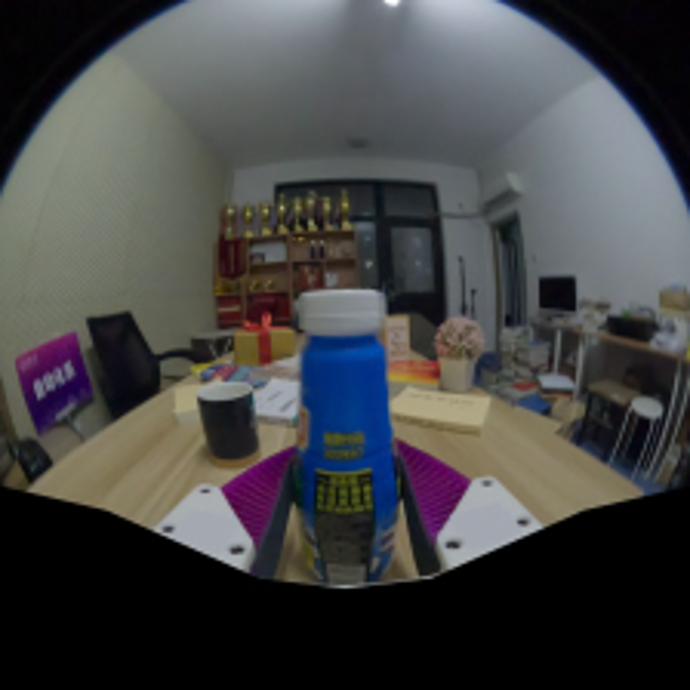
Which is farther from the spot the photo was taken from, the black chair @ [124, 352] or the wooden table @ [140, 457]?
The black chair is farther.

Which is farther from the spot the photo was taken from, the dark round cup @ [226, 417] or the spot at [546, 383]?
The spot at [546, 383] is farther.

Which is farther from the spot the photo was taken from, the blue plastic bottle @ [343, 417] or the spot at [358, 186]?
The spot at [358, 186] is farther.

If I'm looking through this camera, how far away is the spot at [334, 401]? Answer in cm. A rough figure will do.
It's about 10 centimeters away.

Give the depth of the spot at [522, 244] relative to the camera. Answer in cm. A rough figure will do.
About 265 centimeters from the camera.

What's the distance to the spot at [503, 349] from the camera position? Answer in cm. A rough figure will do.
About 215 centimeters.

